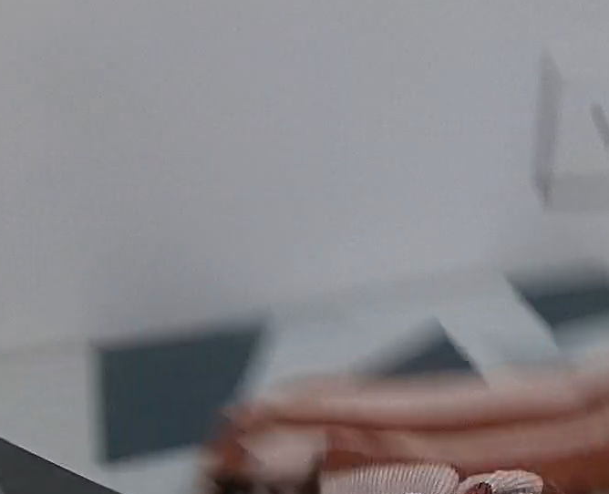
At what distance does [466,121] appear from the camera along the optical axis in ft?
1.336

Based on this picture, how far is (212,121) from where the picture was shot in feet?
1.225

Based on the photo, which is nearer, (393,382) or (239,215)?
(393,382)

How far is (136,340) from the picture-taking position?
0.393m

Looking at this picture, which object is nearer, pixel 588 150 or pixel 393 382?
pixel 393 382

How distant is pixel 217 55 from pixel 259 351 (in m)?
0.165

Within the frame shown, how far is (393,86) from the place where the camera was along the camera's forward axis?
0.389 meters

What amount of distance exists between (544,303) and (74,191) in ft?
0.974

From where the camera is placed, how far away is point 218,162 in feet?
1.253

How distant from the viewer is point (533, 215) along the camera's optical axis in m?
0.440

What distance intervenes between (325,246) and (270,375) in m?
0.096

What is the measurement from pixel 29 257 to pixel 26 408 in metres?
0.088

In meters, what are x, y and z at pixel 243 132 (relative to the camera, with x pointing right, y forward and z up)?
(-0.035, 0.379, 0.064)

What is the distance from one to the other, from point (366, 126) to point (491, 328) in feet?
0.463

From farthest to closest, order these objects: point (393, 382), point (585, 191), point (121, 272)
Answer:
point (585, 191), point (121, 272), point (393, 382)

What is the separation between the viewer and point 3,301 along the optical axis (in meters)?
0.375

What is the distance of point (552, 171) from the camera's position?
17.01 inches

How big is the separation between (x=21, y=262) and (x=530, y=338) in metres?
0.301

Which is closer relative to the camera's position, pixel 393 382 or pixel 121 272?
pixel 393 382

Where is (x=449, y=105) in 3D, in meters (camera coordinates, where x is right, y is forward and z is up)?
(0.085, 0.401, 0.087)

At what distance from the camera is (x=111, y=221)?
1.239 feet

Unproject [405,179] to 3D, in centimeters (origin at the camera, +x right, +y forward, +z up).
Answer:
(6.1, 41.2, 4.2)

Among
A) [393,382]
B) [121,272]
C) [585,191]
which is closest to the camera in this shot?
[393,382]
